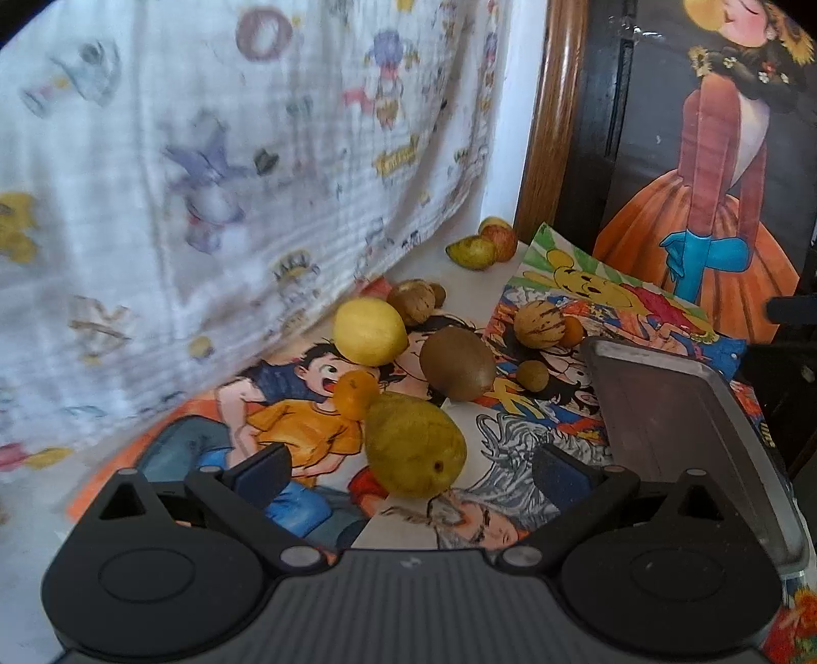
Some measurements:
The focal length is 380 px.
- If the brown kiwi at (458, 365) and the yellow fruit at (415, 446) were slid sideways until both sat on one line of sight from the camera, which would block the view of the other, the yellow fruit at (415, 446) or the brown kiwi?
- the yellow fruit
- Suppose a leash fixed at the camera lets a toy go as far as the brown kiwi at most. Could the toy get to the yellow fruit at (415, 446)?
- yes
